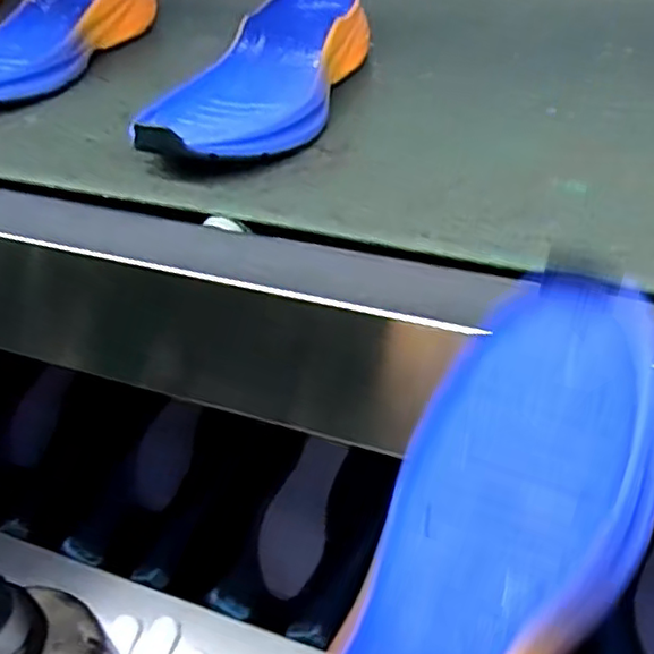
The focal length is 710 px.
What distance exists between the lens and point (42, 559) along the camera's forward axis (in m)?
0.699

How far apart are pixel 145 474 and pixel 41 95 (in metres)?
0.439

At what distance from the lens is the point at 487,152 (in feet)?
1.416

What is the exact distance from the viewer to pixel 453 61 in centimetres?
54.5

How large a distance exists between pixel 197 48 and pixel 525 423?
514 mm

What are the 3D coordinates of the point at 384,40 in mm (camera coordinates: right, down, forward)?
(48, -222, 586)

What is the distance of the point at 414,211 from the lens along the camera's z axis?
15.11 inches

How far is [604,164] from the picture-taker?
0.403 metres

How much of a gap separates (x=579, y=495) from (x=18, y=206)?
0.342m

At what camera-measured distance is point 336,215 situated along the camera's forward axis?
38.5 centimetres

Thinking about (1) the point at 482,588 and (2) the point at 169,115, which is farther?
(2) the point at 169,115

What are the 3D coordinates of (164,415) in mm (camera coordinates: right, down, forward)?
(-195, 112, 869)

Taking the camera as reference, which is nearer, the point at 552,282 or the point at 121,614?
the point at 552,282

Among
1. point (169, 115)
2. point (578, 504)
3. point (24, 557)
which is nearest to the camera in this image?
point (578, 504)

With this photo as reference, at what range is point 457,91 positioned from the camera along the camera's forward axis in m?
0.505

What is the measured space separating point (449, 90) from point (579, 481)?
1.145 ft

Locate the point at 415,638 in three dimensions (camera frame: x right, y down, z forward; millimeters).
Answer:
(34, 119, 254)

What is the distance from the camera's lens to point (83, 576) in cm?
69.5

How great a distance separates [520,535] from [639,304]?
3.57 inches

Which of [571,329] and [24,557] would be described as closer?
[571,329]

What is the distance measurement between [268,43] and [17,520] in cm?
62.2

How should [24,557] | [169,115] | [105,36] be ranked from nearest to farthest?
[169,115], [105,36], [24,557]

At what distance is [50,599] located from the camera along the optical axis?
0.504 m
